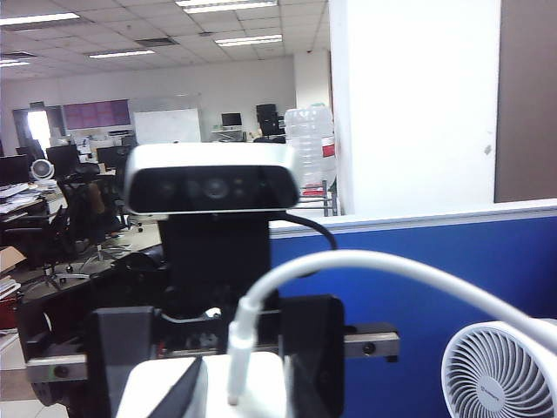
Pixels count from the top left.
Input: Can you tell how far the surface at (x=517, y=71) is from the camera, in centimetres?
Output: 156.3 centimetres.
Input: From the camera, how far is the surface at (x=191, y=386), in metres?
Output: 0.082 metres.
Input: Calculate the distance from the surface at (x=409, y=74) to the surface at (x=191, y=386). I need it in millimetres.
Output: 1659 millimetres.
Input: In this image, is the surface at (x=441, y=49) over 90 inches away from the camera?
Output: No.
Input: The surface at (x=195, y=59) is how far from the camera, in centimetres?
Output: 619.2 centimetres.
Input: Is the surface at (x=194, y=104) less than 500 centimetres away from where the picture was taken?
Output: No.
